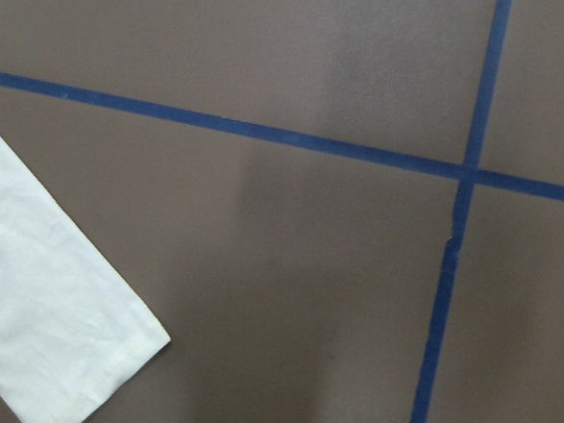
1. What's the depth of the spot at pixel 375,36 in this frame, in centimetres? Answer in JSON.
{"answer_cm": 30.3}
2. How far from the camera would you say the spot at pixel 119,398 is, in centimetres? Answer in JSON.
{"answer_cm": 30.9}
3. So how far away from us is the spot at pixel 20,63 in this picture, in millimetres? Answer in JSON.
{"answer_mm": 331}
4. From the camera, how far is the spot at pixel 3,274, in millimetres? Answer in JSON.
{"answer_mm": 322}
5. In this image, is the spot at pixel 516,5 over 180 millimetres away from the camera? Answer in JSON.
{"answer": true}
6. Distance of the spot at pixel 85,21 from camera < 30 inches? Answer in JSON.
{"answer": true}
